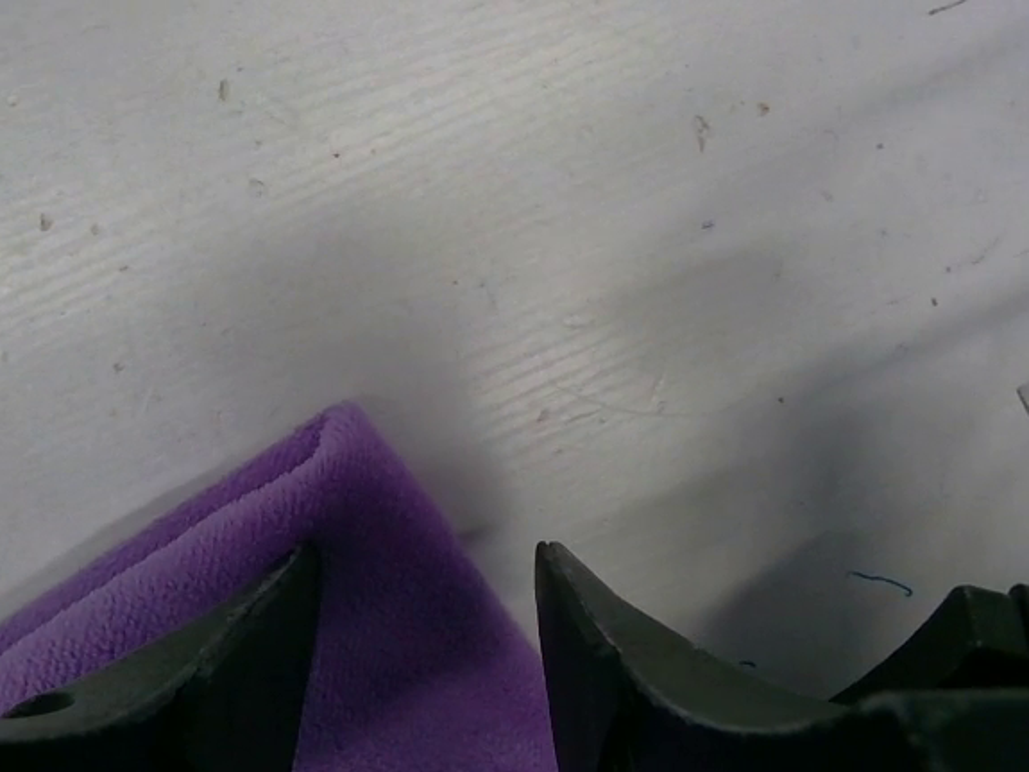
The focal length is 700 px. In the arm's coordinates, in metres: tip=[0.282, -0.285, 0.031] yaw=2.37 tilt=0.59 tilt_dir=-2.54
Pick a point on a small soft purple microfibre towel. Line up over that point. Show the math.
Small soft purple microfibre towel: pixel (426, 760)
Spot straight below the gripper: (425, 531)
Gap right in the picture ~ 0.001 m
Gap up in the picture ~ -0.064 m
Picture right, in the arm's axes = (cos(yaw), sin(yaw)) = (cos(2.37), sin(2.37)) = (-0.717, 0.697)
Picture up, in the arm's axes = (-sin(yaw), cos(yaw)) = (-0.697, -0.717)
Move = gap right * picture right + gap up * picture up = 0.001 * (-0.717, 0.697) + (-0.064) * (-0.697, -0.717) = (0.044, 0.047) m
Target = tip + move = (0.282, -0.285) + (0.044, 0.047) = (0.326, -0.238) m
Distance to move = sqrt(0.044**2 + 0.047**2) = 0.064 m
Lined up before the move (within 0.02 m)? 0.064 >= 0.02, so no
